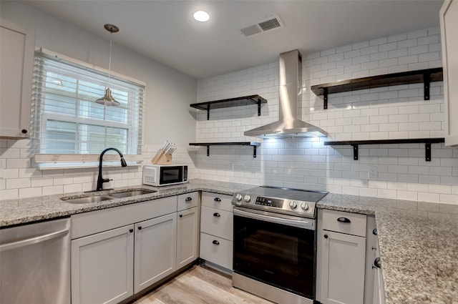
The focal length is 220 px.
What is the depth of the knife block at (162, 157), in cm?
280.9
